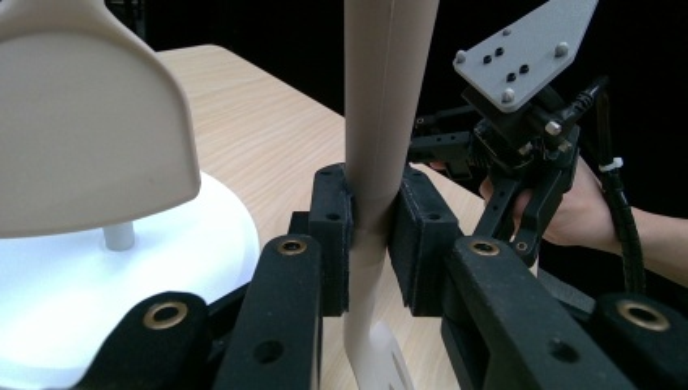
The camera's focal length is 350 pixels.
Operator: Identify whichever of the hanging turner at pixel x=86, y=114 and the spot at x=83, y=236 lies farther from the camera.
Robot: the spot at x=83, y=236
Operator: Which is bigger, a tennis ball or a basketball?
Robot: A basketball
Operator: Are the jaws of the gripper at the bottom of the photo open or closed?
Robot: Closed around a beige handle
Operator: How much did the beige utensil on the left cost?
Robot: Can't tell from the photo
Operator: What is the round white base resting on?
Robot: The round white base is resting on a light wooden table.
Operator: What is the distance between the spot at x=208, y=158 and the hanging turner at pixel x=86, y=114, measured point to point (m)? A rough figure will do.
Robot: about 0.23 m
